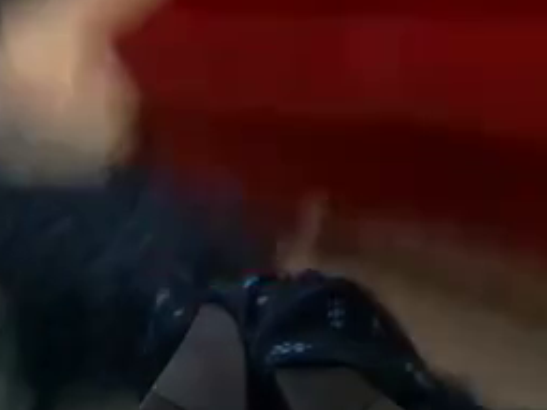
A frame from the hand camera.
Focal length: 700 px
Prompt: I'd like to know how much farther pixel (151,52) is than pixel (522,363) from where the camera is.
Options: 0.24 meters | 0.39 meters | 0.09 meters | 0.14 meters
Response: 0.14 meters

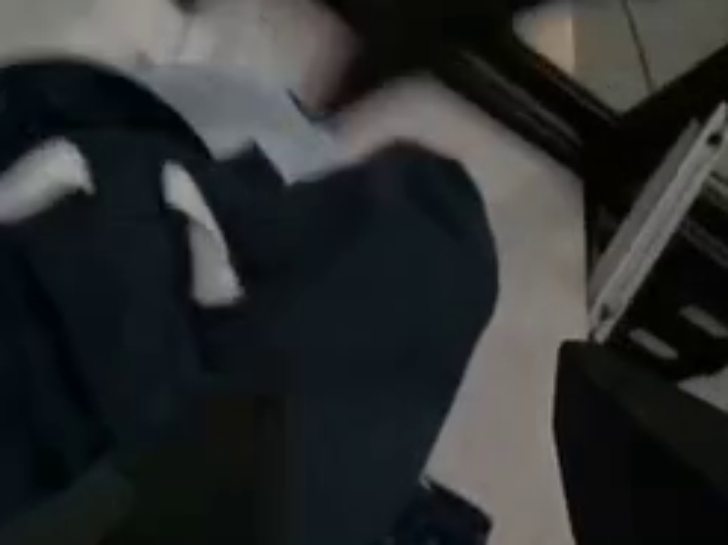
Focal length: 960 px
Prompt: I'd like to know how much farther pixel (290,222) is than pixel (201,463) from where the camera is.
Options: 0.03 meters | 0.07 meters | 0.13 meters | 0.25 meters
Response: 0.25 meters

